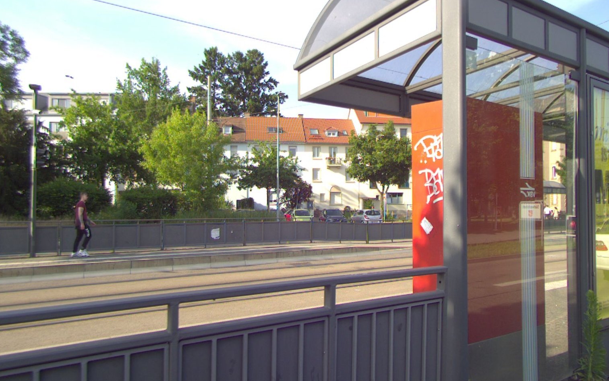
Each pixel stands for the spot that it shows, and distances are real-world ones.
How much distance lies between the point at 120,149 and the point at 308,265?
72.4ft

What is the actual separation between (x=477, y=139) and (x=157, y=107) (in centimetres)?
3996

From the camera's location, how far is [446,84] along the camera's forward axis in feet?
7.60

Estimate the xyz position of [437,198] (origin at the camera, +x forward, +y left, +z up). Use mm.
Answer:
(2427, -807, -46)

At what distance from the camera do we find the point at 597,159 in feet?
10.6

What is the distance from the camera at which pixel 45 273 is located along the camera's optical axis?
8648 millimetres

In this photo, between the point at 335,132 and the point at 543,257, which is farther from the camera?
the point at 335,132

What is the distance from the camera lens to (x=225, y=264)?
10711 mm

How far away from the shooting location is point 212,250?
1100 centimetres

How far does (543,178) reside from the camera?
9.26 feet

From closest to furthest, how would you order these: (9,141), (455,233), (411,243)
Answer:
1. (455,233)
2. (411,243)
3. (9,141)

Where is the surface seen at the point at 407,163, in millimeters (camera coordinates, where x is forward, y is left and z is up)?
(2863, -742, 185)

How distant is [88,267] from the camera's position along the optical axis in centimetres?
920

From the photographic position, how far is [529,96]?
271 centimetres

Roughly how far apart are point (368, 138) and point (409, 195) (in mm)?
43614

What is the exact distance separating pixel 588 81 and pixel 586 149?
19.4 inches

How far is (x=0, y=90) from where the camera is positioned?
65.0 ft

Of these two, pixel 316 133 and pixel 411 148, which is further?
pixel 316 133

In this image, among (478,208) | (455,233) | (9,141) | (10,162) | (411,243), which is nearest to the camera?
(455,233)

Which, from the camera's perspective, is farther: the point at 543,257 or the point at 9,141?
the point at 9,141

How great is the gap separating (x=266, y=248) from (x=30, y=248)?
6.44 meters

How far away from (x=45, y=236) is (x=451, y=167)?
39.7ft

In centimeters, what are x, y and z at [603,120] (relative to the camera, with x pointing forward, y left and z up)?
(324, -241, 54)
